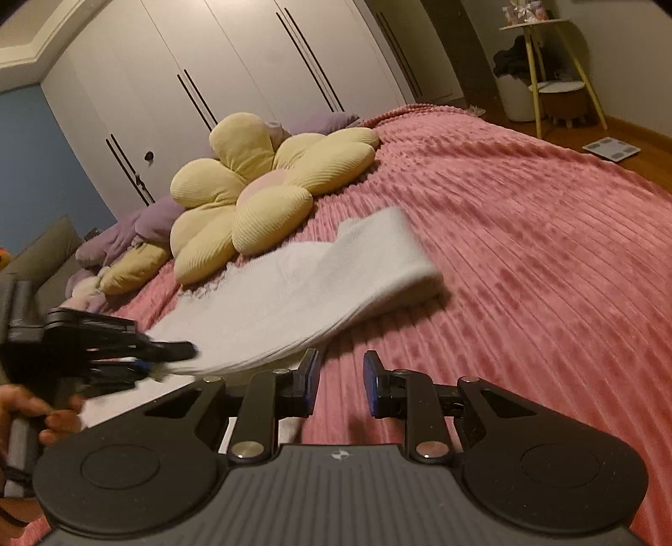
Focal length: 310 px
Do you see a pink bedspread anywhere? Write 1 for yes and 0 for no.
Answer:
1
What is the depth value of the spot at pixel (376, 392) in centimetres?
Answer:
Approx. 9.5 centimetres
